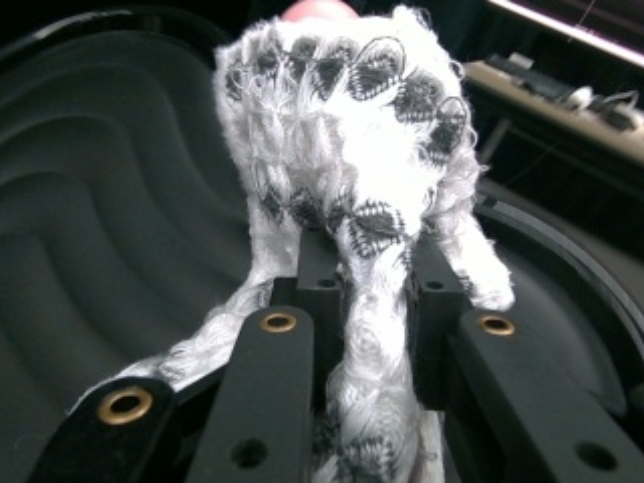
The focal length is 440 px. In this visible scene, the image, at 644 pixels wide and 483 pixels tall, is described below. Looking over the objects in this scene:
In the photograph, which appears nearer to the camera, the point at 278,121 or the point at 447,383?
the point at 447,383

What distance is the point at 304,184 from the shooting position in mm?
104

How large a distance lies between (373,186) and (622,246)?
162.8 cm

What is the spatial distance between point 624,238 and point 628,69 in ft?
1.822

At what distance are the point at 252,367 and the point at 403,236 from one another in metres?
0.041

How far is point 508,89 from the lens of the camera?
1.159 m

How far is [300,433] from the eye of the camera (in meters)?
0.052

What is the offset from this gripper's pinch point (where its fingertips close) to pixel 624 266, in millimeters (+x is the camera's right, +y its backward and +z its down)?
(979, -1296, 74)

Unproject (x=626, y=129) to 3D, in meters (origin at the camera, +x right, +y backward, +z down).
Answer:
(0.747, -1.058, -0.274)

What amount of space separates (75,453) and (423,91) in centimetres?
9.0

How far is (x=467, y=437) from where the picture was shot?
7.2cm

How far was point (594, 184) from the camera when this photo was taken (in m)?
1.389

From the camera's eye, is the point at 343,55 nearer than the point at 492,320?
No

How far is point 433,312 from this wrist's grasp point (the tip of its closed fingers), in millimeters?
34

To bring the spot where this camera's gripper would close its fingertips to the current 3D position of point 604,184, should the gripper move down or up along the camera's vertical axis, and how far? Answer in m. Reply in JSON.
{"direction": "up", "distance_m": 0.190}

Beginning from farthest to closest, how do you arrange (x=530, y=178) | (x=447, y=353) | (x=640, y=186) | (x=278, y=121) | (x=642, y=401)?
(x=530, y=178) → (x=640, y=186) → (x=278, y=121) → (x=447, y=353) → (x=642, y=401)

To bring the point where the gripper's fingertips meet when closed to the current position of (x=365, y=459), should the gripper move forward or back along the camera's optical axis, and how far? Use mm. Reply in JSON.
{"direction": "back", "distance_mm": 35}

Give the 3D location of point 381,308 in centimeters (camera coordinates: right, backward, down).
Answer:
(1.1, -8.3, 1.3)

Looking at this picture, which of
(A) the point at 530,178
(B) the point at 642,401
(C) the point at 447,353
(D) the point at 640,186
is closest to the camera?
(B) the point at 642,401

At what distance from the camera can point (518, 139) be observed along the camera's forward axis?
1487mm

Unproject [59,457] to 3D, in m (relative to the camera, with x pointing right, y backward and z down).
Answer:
(-0.031, -0.051, 0.025)

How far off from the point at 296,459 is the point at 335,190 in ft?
0.186

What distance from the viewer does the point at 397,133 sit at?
0.095 m

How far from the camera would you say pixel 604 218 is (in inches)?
55.40

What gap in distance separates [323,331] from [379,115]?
1.88 inches

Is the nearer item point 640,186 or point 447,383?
point 447,383

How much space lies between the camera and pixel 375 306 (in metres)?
0.083
